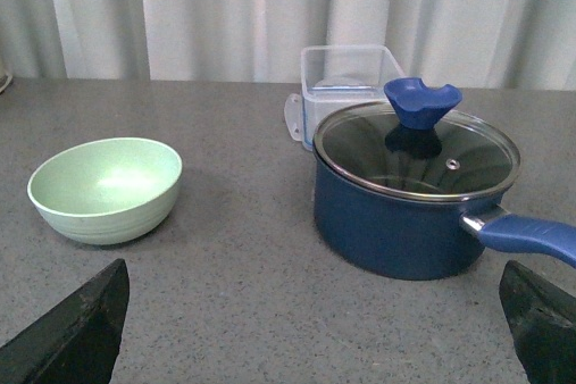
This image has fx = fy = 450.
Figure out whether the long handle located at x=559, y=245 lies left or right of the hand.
right

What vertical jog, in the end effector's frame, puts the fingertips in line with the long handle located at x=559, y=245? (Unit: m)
0.103 metres down

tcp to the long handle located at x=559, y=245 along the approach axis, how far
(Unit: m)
0.133 metres

